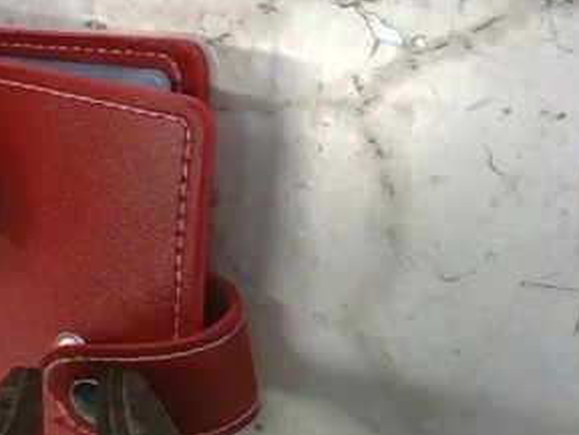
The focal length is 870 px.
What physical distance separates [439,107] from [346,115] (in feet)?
0.047

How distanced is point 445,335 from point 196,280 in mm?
40

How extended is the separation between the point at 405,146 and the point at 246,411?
0.054 m

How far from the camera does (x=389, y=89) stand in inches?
5.34

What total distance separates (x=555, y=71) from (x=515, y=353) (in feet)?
0.137

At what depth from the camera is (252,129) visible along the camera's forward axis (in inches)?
5.83

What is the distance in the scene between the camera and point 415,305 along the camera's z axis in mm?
144

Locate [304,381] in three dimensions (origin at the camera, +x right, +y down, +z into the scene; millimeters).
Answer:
(2, 29, 158)

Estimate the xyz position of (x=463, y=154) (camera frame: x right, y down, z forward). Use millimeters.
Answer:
(24, -9, 133)

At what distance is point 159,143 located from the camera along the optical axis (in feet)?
0.445

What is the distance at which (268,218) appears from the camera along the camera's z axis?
0.152m

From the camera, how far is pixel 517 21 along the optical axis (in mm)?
125

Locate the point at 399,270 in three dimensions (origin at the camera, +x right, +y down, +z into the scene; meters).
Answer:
(0.016, 0.009, 0.143)

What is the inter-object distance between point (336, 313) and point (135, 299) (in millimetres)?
34

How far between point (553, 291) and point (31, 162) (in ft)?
0.282

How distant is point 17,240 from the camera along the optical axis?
0.157m

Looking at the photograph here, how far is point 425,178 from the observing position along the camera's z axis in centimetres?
13.7

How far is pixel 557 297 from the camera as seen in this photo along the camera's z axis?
0.436 feet
